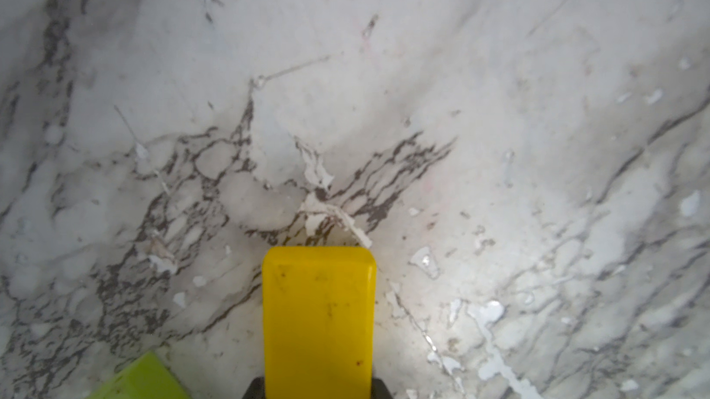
Q1. How far apart are the fingertips and the yellow block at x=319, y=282, in metres?
A1. 0.046 metres

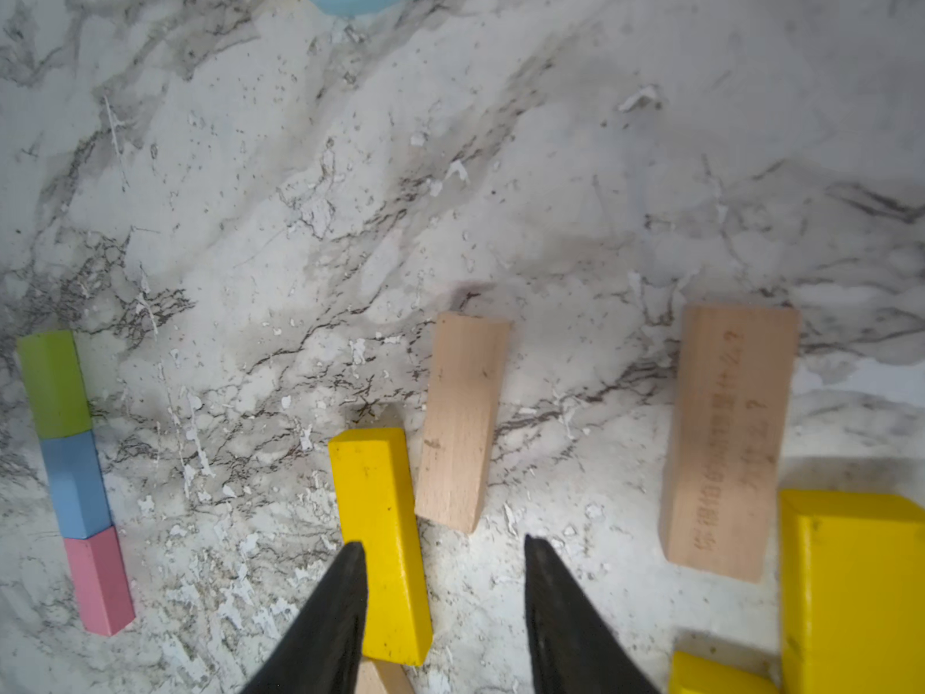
Q2. How far apart are the fingertips and the pink block at x=106, y=611, in metres?
A2. 0.273 metres

